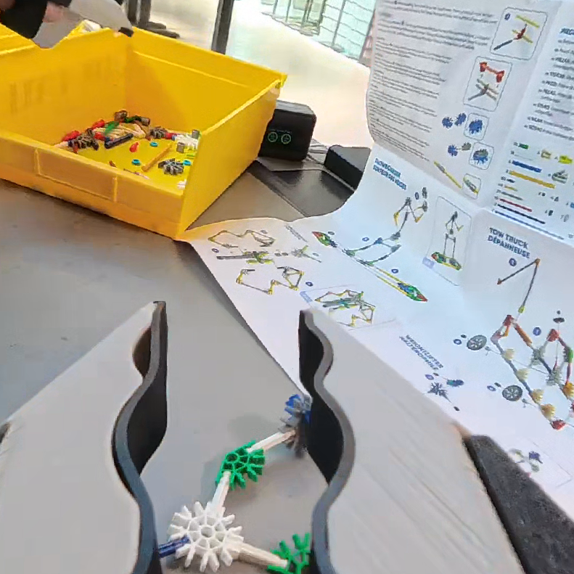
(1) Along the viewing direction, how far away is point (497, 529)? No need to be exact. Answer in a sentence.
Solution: The range from the camera to point (497, 529) is 8 centimeters.
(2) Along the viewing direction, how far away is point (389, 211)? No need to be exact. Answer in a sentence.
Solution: The range from the camera to point (389, 211) is 62 centimeters.
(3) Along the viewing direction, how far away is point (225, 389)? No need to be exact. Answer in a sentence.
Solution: The range from the camera to point (225, 389) is 39 centimeters.
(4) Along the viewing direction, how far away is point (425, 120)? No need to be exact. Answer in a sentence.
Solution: The range from the camera to point (425, 120) is 55 centimeters.
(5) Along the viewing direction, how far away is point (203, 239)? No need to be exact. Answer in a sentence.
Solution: The range from the camera to point (203, 239) is 54 centimeters.
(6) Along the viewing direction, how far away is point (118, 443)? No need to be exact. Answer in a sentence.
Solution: The range from the camera to point (118, 443) is 9 centimeters.
